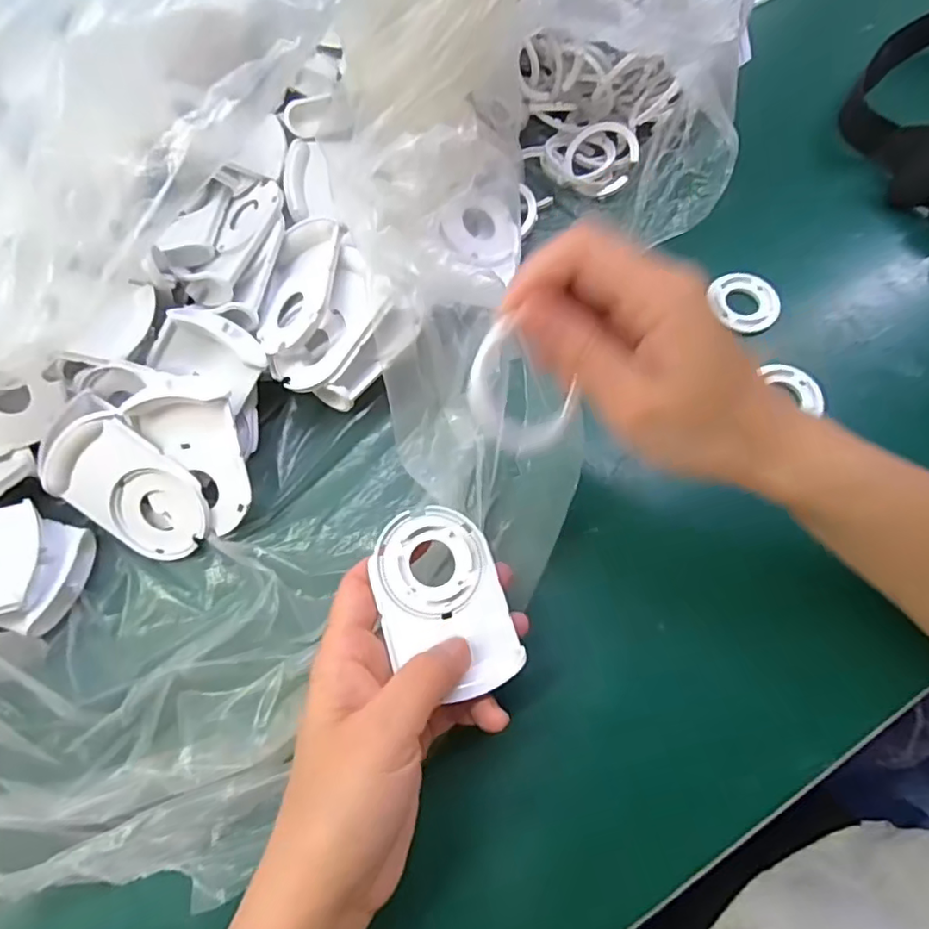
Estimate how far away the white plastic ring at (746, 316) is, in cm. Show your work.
Edge pixels: (710, 303), (781, 303)
Actual size ≈ 4.5 cm
Size in the image = 781 - 710 = 71 px
Focal length ≈ 590 px
Depth = focal length · actual size / size in the image = 590 · 4.5 / 71 = 37.4 cm
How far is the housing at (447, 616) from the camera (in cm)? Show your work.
Edge pixels: (406, 512), (473, 699)
Actual size ≈ 8.9 cm
Size in the image = √((473 - 406)² + (699 - 512)²) = 199 px
Depth = focal length · actual size / size in the image = 590 · 8.9 / 199 = 26.4 cm
